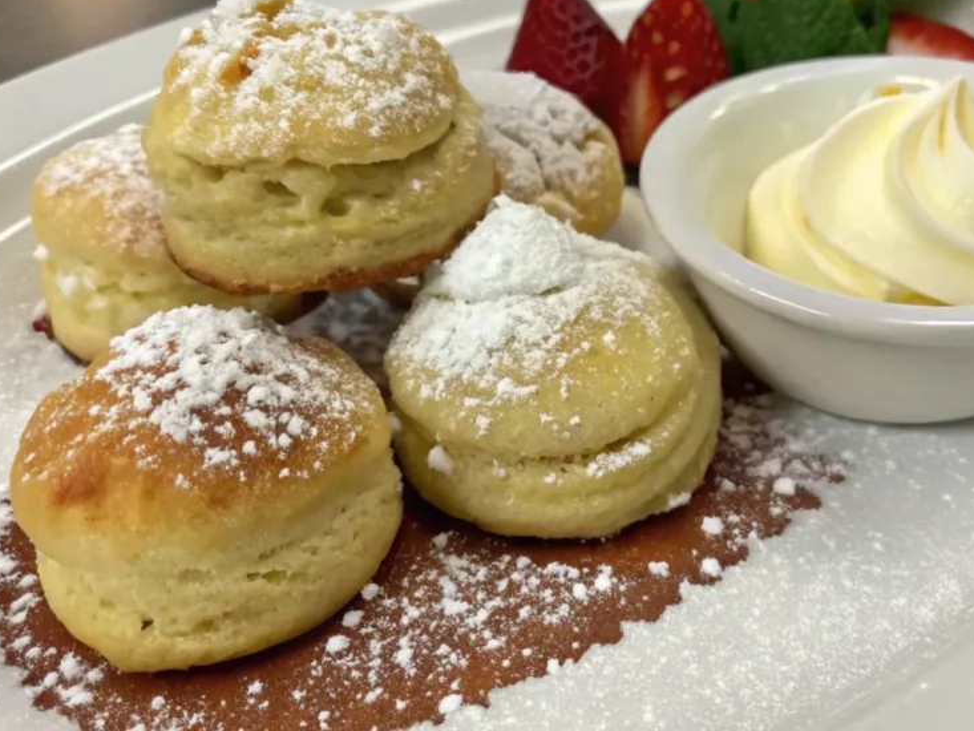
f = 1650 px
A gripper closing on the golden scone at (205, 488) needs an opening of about 2 in.
